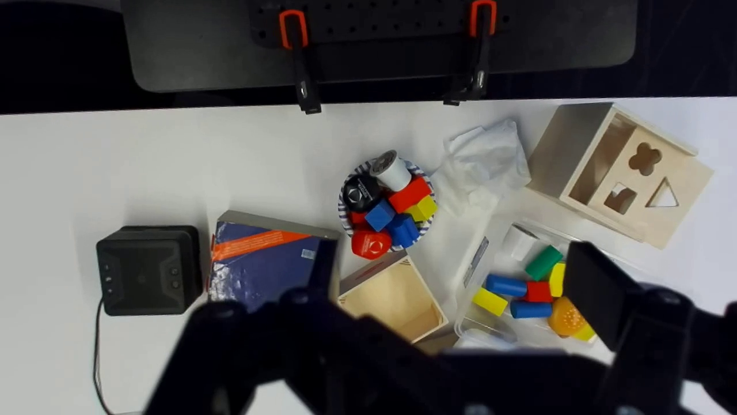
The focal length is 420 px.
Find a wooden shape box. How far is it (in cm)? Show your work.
Location: (622, 172)
Edges: (591, 219), (643, 125)
Size in the image = sqrt((643 - 591)^2 + (219 - 125)^2) = 107 px
True size ≈ 13.9 cm
Distance = focal length * true size / size in the image = 420 * 13.9 / 107 = 54.6 cm
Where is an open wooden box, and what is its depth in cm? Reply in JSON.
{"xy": [397, 294], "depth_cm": 72.1}
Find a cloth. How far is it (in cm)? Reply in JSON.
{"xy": [486, 158], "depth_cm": 62.9}
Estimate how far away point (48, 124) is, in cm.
62.3
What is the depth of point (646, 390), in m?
0.074
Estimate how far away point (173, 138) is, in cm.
64.1
